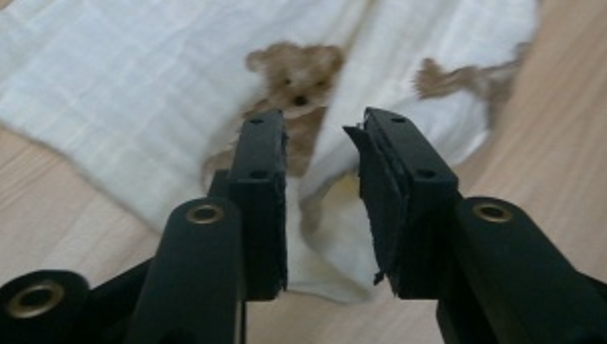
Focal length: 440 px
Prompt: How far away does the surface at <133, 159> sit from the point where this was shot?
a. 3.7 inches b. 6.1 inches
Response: b. 6.1 inches

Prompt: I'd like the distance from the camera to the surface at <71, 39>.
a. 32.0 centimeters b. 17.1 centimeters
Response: b. 17.1 centimeters

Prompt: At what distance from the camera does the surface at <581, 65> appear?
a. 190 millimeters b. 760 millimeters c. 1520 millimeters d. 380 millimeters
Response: a. 190 millimeters

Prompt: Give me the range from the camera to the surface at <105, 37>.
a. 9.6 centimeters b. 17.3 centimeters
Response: b. 17.3 centimeters

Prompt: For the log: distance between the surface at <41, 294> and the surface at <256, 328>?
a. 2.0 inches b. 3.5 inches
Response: b. 3.5 inches

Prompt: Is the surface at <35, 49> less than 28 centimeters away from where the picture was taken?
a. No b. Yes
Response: b. Yes

